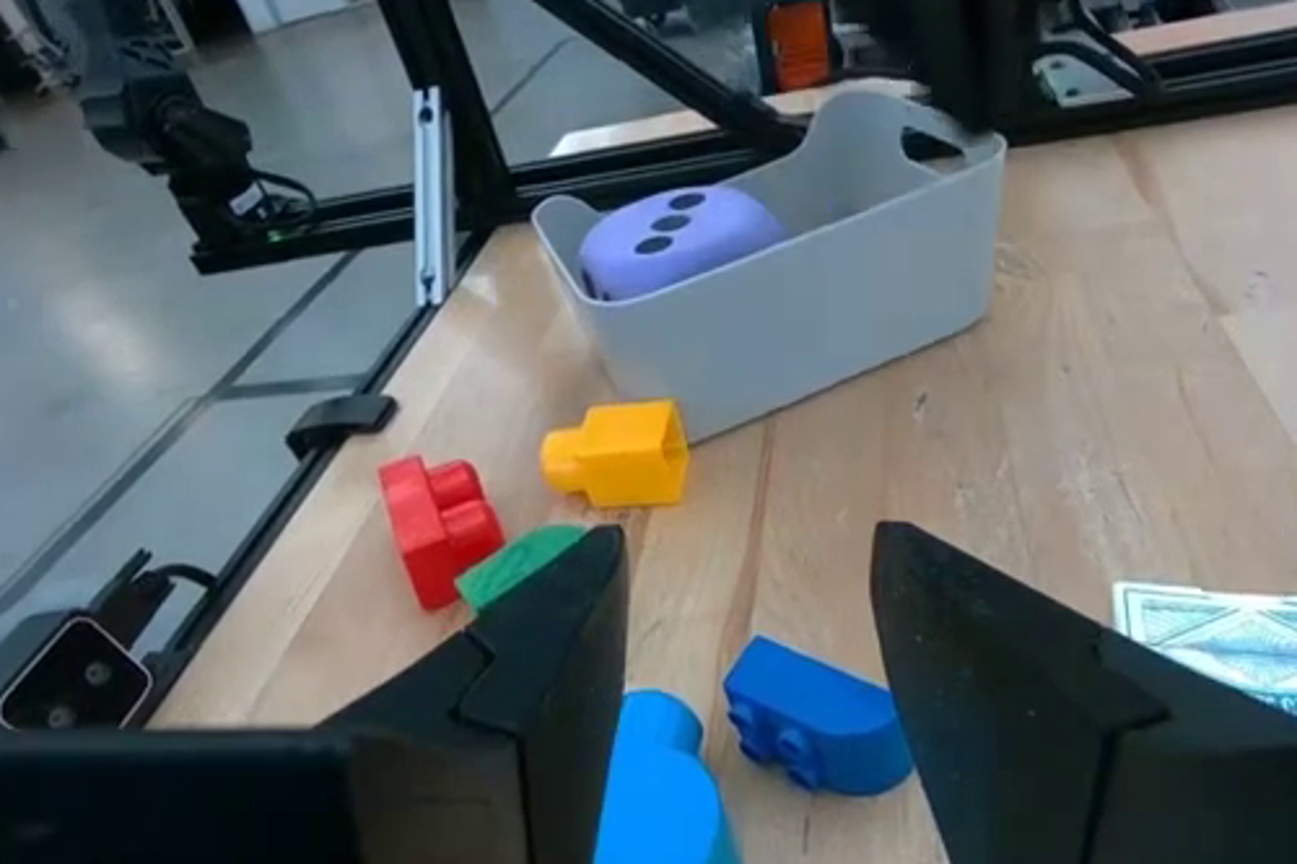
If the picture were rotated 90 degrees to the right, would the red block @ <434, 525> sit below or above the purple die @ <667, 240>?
above
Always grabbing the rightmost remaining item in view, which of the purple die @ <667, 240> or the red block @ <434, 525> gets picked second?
the red block
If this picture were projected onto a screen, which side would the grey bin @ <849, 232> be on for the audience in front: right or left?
right
